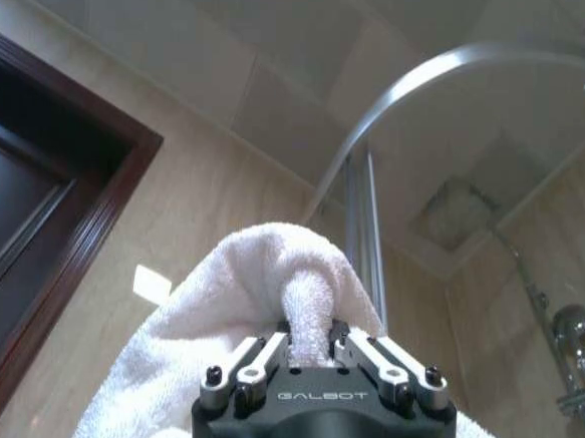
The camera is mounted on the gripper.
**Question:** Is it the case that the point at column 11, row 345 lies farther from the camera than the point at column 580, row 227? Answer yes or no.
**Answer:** No

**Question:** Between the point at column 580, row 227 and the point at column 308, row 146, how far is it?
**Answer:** Approx. 1027 millimeters

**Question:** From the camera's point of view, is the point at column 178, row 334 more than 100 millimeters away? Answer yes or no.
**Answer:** Yes

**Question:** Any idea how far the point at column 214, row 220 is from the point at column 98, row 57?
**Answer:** Approx. 705 millimeters

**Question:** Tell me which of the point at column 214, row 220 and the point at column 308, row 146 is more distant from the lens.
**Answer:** The point at column 308, row 146

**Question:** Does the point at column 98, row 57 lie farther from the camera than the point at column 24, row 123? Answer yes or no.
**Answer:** Yes

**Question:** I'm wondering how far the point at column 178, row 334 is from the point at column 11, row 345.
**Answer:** Approx. 734 millimeters

